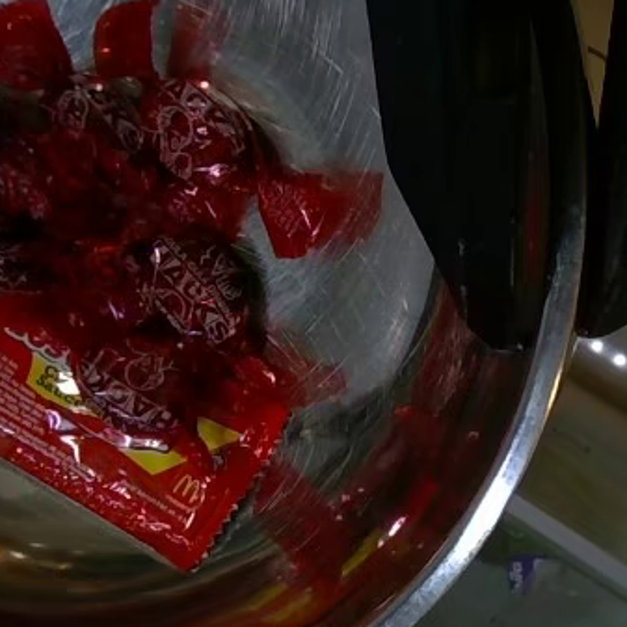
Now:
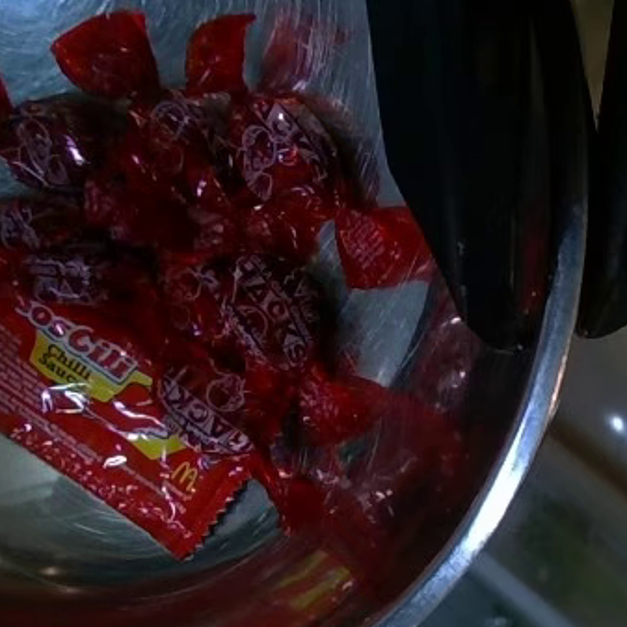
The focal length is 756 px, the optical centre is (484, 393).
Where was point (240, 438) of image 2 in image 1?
moved
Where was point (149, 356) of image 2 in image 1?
moved
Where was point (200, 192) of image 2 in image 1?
moved
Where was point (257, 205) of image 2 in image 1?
moved
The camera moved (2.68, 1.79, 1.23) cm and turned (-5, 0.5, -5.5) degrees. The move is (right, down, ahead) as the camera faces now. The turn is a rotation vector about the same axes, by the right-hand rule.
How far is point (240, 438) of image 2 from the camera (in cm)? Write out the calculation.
Match in image 1: it moved, so can't triangulate
Estimated depth ≈ 14.1 cm
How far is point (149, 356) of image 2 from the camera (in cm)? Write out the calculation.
Match in image 1: it moved, so can't triangulate
Estimated depth ≈ 13.9 cm
